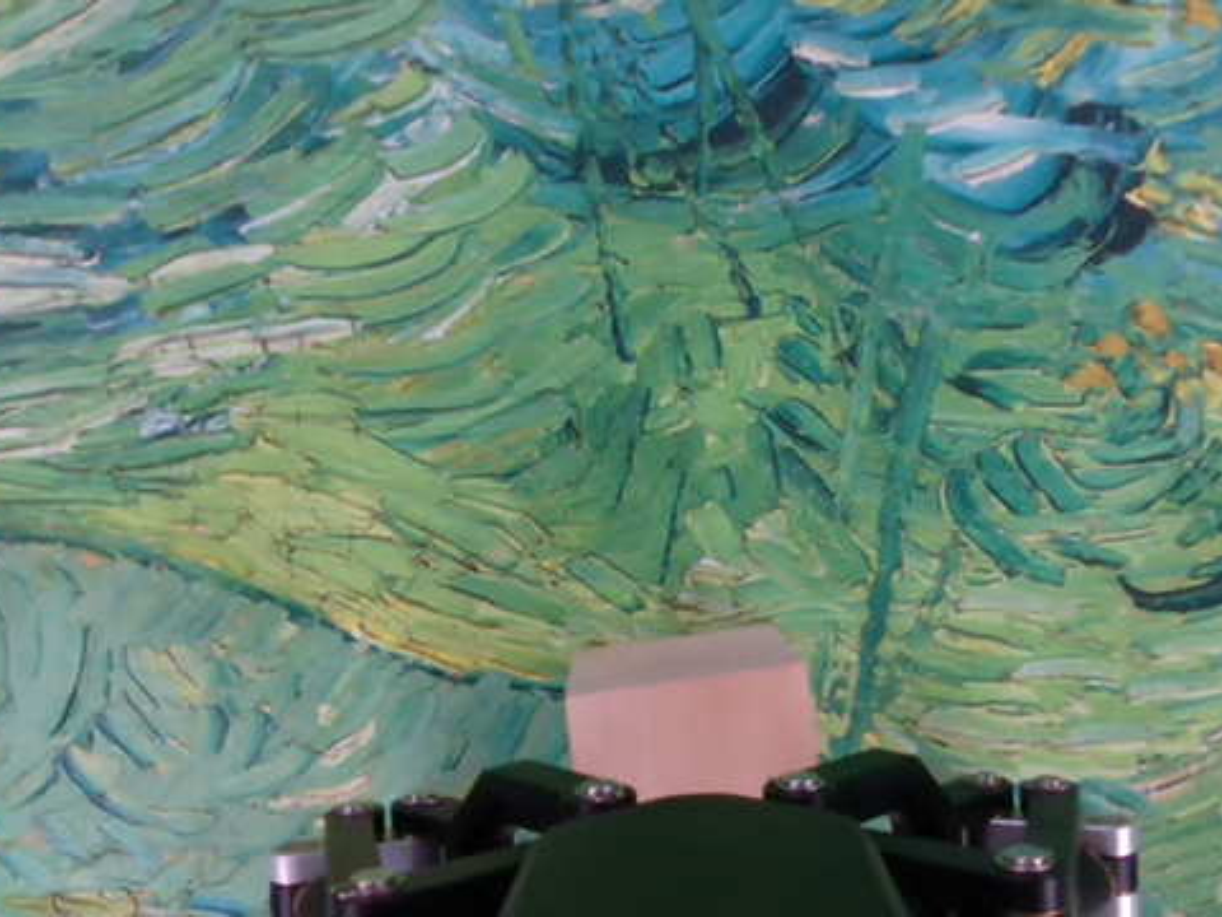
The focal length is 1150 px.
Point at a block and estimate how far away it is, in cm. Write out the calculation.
Location: (688, 704)
Endpoints: (569, 735), (814, 704)
Size in pixels = √((814 - 569)² + (735 - 704)²) = 247 px
True size ≈ 5.9 cm
Distance = focal length × true size / size in pixels = 1150 × 5.9 / 247 = 27.5 cm
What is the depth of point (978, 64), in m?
0.334
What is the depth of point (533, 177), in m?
0.324
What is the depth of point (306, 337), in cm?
32.1
